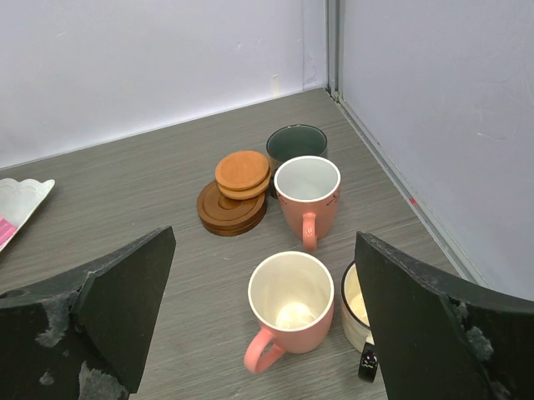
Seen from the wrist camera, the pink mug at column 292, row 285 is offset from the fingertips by 1 in right.
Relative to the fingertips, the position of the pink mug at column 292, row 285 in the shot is lower.
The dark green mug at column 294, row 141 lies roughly 15 in from the fingertips.
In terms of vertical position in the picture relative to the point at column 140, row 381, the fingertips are further up.
